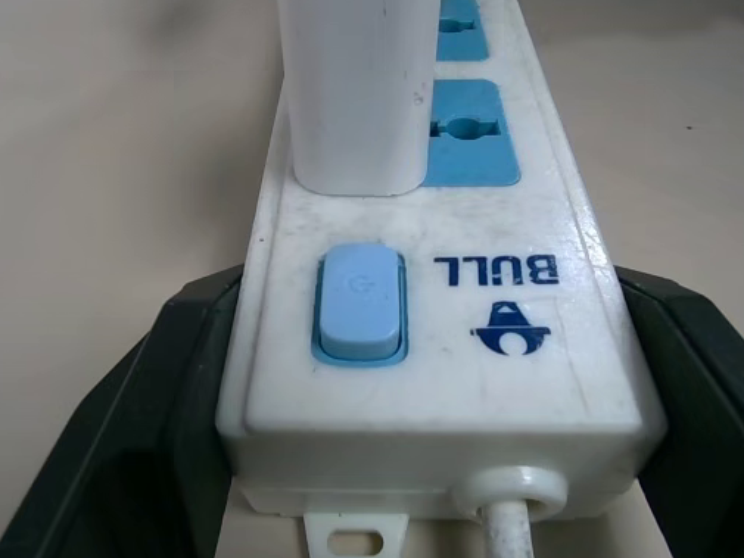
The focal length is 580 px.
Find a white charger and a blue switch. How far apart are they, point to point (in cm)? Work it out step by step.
White charger: pixel (436, 361), depth ≈ 7.7 cm
Blue switch: pixel (360, 287), depth ≈ 8.0 cm
Gap across the image ≈ 1.4 cm
Depth gap = 8.0 − 7.7 = 0.3 cm
Distance = √(gap across the image² + depth gap²) = √(1.4² + 0.3²) = 1.4 cm
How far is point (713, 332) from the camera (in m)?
0.071
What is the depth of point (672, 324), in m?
0.073
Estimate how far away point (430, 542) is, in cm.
9.2
